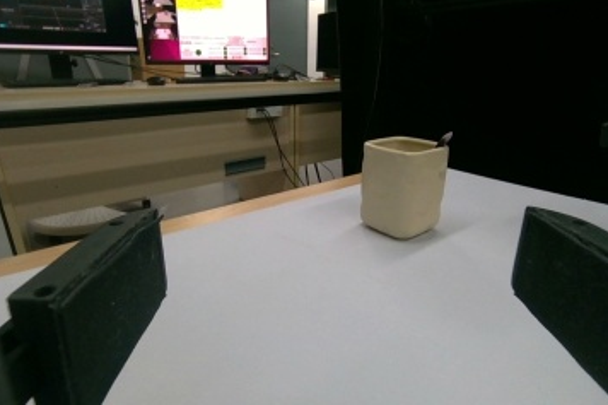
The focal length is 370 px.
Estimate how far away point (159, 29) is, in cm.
167.9
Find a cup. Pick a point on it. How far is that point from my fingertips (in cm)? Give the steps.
Where the fingertips would meet: pixel (329, 224), depth ≈ 11.4 cm
Cup: pixel (403, 161), depth ≈ 40.8 cm
Forward = object depth − fingertip depth = 40.8 − 11.4 = 29.4 cm
Right of the fingertips ≈ 10.7 cm
Down from the fingertips ≈ -5.0 cm
Distance = √(forward² + right² + down²) = √(29.4² + 10.7² + (-5.0)²) = 31.7 cm
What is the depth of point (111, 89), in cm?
126.0
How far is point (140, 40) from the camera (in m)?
1.694
